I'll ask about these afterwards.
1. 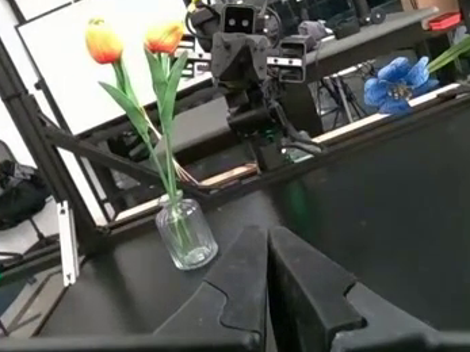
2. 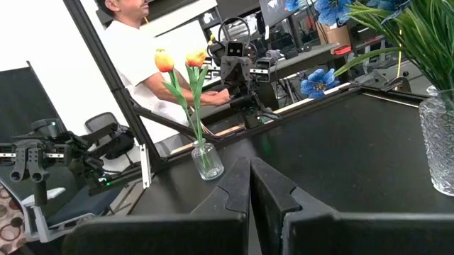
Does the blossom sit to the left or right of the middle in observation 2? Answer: right
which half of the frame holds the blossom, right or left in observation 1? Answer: right
